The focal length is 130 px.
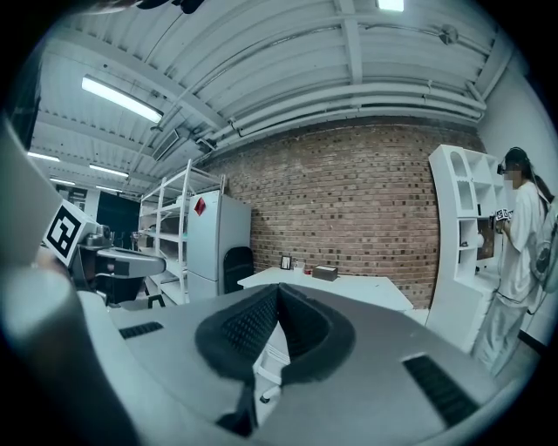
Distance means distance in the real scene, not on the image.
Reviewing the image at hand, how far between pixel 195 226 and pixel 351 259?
1.566 meters

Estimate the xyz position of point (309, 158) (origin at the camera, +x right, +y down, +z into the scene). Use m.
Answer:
(0.351, -0.723, 1.388)

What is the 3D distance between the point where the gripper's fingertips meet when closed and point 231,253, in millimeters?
1219

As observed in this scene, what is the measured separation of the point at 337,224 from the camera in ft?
3.981

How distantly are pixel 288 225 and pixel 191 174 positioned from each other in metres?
1.359

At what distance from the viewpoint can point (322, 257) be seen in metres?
1.253

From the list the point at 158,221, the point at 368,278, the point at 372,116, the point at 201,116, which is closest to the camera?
the point at 368,278

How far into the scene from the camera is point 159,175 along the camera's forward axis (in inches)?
121.22

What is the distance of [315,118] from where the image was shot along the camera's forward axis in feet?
4.041

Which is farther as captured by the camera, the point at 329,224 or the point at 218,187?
the point at 218,187

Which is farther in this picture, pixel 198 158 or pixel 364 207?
pixel 198 158

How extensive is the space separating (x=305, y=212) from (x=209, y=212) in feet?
3.117

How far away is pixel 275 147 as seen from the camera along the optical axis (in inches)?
62.88

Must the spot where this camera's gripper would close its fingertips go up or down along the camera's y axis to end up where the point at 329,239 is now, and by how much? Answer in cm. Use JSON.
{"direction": "down", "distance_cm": 12.2}

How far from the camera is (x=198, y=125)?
5.504 ft

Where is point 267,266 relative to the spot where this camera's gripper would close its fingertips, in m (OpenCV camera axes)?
(-0.124, 0.491, 1.401)

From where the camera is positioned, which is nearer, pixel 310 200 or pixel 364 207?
pixel 364 207

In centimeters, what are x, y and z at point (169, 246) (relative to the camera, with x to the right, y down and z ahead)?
(-267.3, 63.1, 265.2)

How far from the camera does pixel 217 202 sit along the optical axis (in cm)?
109.8

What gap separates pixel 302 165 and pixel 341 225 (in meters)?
0.778

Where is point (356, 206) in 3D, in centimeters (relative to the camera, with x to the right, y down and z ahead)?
(74.9, -14.0, 114.7)

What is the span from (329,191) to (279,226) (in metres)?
0.657

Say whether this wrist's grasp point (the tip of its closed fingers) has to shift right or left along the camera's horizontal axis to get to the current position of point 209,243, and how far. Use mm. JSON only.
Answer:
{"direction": "left", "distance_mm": 613}

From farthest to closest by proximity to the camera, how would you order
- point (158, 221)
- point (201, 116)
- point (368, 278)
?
point (158, 221)
point (201, 116)
point (368, 278)

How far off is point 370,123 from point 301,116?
801 mm

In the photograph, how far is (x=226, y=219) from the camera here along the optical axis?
3.914 feet

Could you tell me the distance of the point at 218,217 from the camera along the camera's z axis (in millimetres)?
1106
